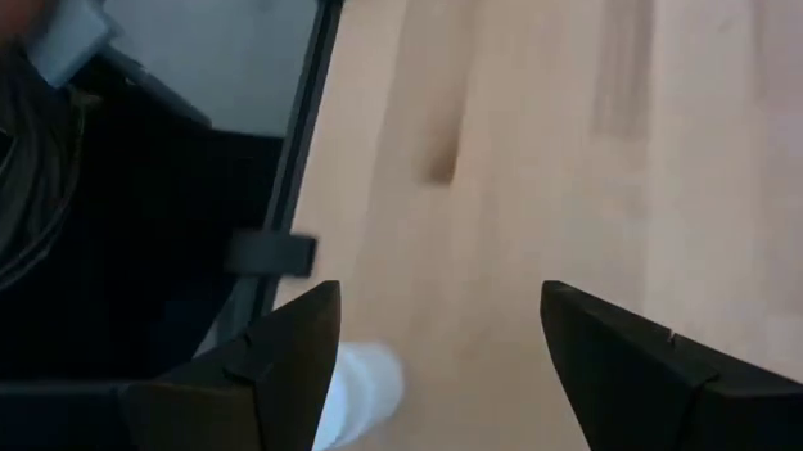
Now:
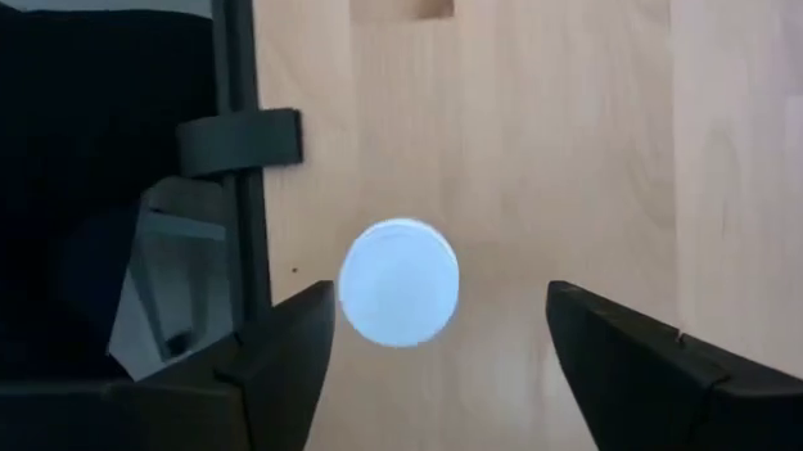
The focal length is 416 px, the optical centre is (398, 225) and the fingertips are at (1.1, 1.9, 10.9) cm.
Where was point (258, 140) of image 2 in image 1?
[282, 255]
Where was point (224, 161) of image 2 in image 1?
[256, 266]
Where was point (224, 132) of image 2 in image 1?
[262, 245]
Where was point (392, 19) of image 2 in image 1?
[404, 180]
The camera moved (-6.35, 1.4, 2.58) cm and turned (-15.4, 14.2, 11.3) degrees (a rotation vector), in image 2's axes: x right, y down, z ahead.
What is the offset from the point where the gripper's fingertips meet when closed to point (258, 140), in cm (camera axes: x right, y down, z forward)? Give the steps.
In image 1: (282, 255)
Lens distortion: small
Corrected for the turn = (282, 255) rotated by (15.4, -14.2, -11.3) degrees = (156, 176)
Parallax in x = 156 - 258 = -102 px
Pixels from centre = 156 - 398 = -242 px
Depth = (focal length * move right - pixels from centre * move ahead) / parallax = (416 * (-6.35) - (-242) * 2.58) / (-102) = (-2641.6 - (-624.36)) / (-102) = -2017.24 / (-102) = 19.8 cm
Right of the camera = (x - centre x) * depth / focal length = (258 - 398) * 19.8 / 416 = -6.7 cm
Down from the camera = (y - centre y) * depth / focal length = (140 - 225) * 19.8 / 416 = -4.0 cm
Offset = (right, down, depth) - fingertips = (-6.7, -4.0, 19.8) - (1.1, 1.9, 10.9) = (-7.8, -5.9, 8.9) cm
Between the fingers? no
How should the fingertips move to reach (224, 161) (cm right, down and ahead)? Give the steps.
In image 1: (256, 266)
Lens distortion: small
Corrected for the turn = (256, 266) rotated by (15.4, -14.2, -11.3) degrees = (129, 194)
Parallax in x = 129 - 224 = -95 px
Pixels from centre = 129 - 398 = -269 px
Depth = (focal length * move right - pixels from centre * move ahead) / parallax = (416 * (-6.35) - (-269) * 2.58) / (-95) = (-2641.6 - (-694.02)) / (-95) = -1947.58 / (-95) = 20.5 cm
Right of the camera = (x - centre x) * depth / focal length = (224 - 398) * 20.5 / 416 = -8.6 cm
Down from the camera = (y - centre y) * depth / focal length = (161 - 225) * 20.5 / 416 = -3.2 cm
Offset = (right, down, depth) - fingertips = (-8.6, -3.2, 20.5) - (1.1, 1.9, 10.9) = (-9.7, -5.1, 9.6) cm
Between the fingers? no
